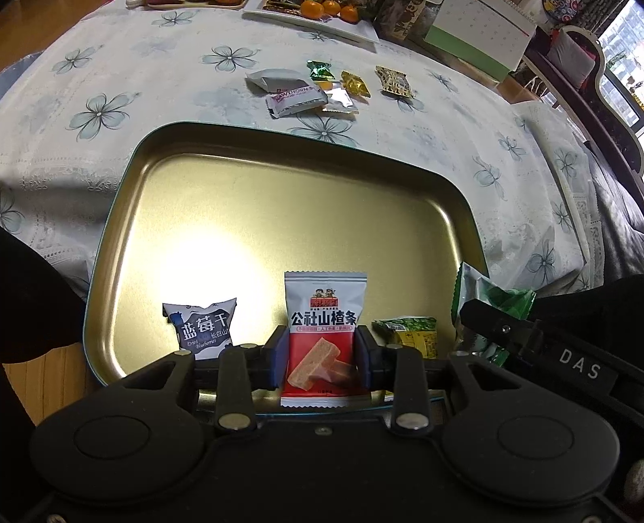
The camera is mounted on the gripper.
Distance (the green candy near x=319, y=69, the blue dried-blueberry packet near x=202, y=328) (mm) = 347
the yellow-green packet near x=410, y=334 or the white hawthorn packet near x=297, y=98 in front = yellow-green packet
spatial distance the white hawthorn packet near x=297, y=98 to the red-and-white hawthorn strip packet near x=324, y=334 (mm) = 259
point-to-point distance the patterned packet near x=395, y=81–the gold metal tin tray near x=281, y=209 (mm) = 292
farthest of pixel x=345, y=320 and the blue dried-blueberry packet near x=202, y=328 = blue dried-blueberry packet near x=202, y=328
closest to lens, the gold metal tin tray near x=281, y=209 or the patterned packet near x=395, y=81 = gold metal tin tray
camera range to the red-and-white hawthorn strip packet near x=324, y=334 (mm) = 143
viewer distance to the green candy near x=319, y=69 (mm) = 340
